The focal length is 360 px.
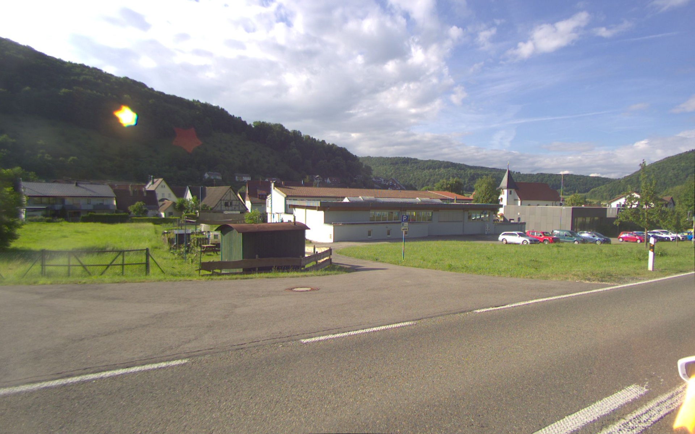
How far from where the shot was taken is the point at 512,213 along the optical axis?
7595 centimetres

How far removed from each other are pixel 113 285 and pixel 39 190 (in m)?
85.0

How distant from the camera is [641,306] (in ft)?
20.9

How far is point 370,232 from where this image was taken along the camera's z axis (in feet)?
153

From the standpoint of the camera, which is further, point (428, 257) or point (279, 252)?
point (428, 257)

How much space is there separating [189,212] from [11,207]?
45768 millimetres

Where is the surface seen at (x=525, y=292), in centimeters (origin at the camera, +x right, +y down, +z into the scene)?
(367, 146, 745)

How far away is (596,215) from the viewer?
229ft

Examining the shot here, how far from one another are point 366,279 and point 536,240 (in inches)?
1245

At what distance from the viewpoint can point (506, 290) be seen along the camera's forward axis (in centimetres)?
762

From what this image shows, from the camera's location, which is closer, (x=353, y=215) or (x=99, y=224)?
(x=353, y=215)

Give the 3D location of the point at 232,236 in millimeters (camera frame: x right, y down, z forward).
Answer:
(-4703, 641, 14284)

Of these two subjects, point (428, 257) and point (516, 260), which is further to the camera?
point (428, 257)

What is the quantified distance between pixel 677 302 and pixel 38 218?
2903 inches

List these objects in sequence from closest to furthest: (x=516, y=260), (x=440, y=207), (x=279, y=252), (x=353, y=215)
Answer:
(x=279, y=252) → (x=516, y=260) → (x=353, y=215) → (x=440, y=207)

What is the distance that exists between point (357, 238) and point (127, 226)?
33008mm

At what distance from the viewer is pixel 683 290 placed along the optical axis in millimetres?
7935

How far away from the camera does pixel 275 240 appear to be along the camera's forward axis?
49.8ft

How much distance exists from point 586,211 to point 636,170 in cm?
4267

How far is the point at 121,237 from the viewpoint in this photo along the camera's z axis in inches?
1368

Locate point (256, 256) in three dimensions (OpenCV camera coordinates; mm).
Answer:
(-3725, 1401, 14098)

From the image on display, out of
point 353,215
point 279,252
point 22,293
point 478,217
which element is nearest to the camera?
point 22,293

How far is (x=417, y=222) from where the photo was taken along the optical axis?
50965 millimetres
